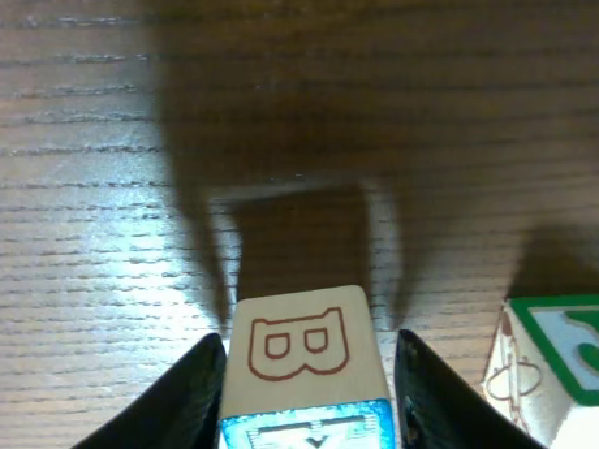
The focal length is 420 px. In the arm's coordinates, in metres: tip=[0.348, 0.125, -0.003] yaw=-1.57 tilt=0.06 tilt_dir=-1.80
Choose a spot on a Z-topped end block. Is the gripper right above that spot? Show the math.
Z-topped end block: pixel (304, 394)
Going straight down, the gripper lands at: (299, 340)
Error right in the image ~ 0.000 m
Error up in the image ~ 0.012 m, after correcting for the viewing angle (in raw pixels, the point is below the landing spot)
Image right, in the arm's axes = (cos(yaw), sin(yaw)) = (cos(-1.57), sin(-1.57)) = (0.001, -1.000)
Image up, in the arm's axes = (-sin(yaw), cos(yaw)) = (1.000, 0.001)
Move = error right * image right + error up * image up = 0.000 * (0.001, -1.000) + 0.012 * (1.000, 0.001) = (0.012, 0.000) m
New position = tip + move = (0.348, 0.125) + (0.012, 0.000) = (0.360, 0.125) m
Length of the move = sqrt(0.012**2 + 0.000**2) = 0.012 m
Lined up (within 0.02 m)? 0.012 < 0.02, so yes
